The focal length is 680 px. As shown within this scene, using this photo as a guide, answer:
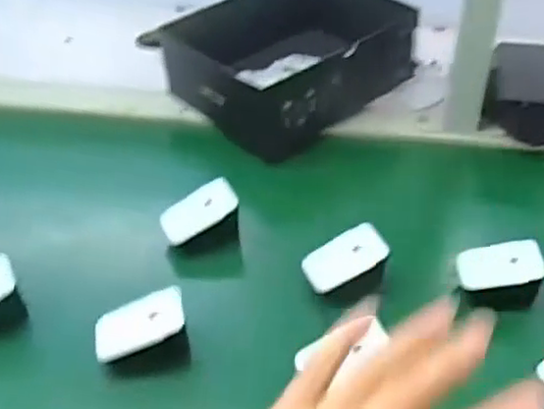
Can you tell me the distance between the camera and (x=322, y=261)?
573 millimetres

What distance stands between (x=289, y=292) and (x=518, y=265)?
10.35 inches

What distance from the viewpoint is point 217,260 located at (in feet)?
2.134

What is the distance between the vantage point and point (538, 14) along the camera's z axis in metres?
1.370

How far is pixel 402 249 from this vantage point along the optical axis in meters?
0.822

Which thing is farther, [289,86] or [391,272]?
[391,272]

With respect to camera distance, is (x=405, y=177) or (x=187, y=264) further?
(x=405, y=177)

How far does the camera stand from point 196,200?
623 mm

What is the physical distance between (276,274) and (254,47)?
0.289 meters

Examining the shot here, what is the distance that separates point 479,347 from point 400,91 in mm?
584

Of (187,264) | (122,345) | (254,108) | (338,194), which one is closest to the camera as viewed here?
(122,345)

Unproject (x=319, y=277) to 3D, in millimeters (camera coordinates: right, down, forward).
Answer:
(40, 61, 563)

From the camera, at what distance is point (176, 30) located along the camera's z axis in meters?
0.782

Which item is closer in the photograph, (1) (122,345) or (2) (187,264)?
(1) (122,345)

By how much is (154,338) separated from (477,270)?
270 mm

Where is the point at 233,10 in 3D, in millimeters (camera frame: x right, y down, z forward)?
(-45, -231, 809)

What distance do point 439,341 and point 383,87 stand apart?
1.825 feet

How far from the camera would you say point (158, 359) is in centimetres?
53.4

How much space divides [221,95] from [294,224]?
0.531 ft

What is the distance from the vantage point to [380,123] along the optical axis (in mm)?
766

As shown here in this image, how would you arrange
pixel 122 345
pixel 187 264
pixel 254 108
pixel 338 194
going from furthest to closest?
pixel 338 194, pixel 254 108, pixel 187 264, pixel 122 345

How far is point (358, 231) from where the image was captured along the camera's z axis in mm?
586

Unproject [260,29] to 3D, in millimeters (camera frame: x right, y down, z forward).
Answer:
(-13, -214, 829)
